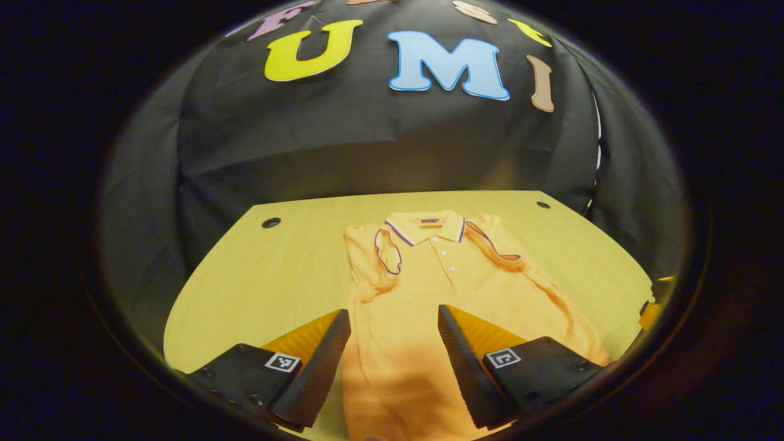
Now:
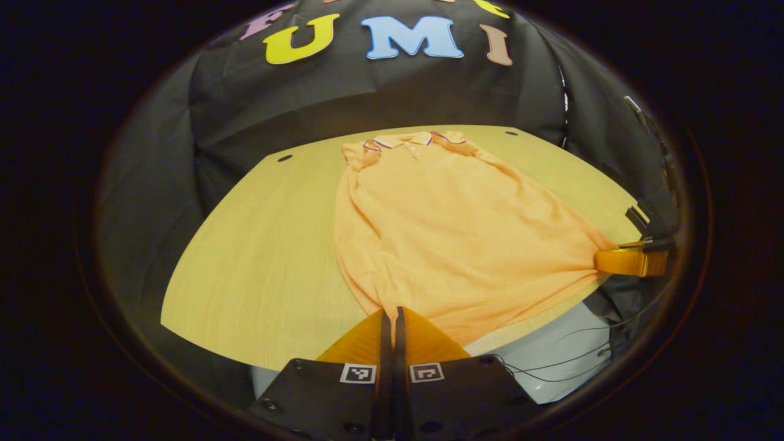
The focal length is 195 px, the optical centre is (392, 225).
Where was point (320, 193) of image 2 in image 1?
hidden
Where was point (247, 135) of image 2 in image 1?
[232, 172]
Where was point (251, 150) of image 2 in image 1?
[236, 191]
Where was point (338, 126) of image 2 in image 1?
[341, 180]
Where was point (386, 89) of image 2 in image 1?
[409, 137]
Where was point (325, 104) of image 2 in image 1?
[328, 148]
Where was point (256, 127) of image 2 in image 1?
[243, 165]
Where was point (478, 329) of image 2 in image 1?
out of view
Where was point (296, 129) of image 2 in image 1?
[289, 176]
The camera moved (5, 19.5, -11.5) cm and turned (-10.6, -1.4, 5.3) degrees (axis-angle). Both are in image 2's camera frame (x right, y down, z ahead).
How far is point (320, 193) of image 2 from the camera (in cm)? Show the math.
In image 1: hidden, so can't triangulate
Depth by eye ≈ 32.9 cm
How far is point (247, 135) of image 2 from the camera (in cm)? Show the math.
In image 1: (232, 172)
Lens distortion: too large to triangulate
Depth by eye ≈ 59.5 cm
